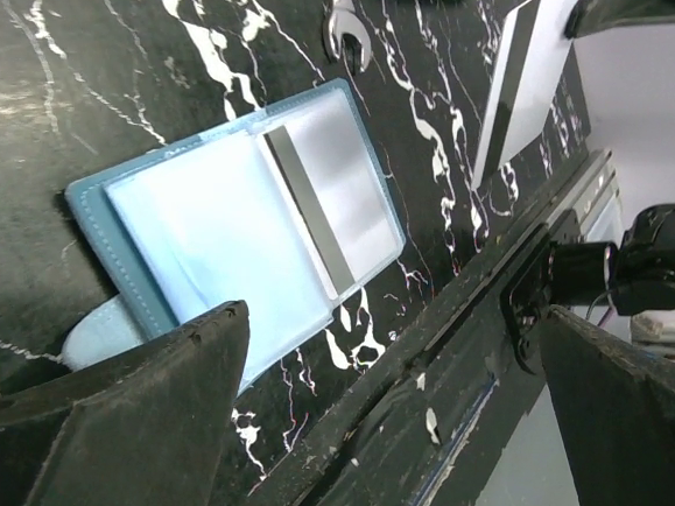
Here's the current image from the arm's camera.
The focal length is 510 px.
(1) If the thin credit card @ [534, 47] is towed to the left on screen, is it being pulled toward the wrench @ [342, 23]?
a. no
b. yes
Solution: b
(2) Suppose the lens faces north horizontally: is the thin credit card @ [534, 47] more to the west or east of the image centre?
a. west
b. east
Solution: b
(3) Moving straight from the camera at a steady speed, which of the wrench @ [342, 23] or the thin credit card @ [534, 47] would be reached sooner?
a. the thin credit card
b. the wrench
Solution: a
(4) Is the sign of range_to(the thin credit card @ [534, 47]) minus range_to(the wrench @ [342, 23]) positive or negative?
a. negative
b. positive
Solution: a
